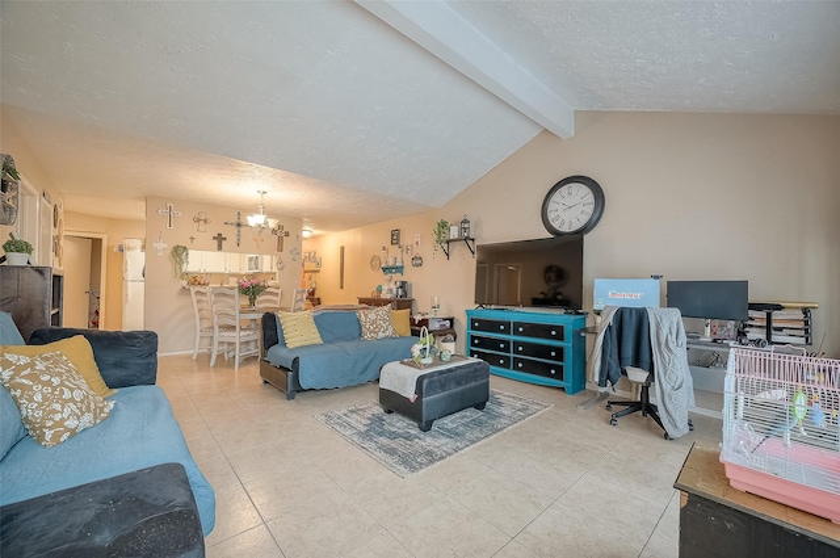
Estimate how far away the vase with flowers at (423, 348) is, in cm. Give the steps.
Edges: (431, 333), (417, 365)
True span ≈ 30.0 cm
Span in the image = √((431 − 417)² + (365 − 333)²) = 35 px
Focal length ≈ 350 px
Distance from the camera = focal length × true span ÷ span in the image = 350 × 30.0 ÷ 35 = 300.0 cm
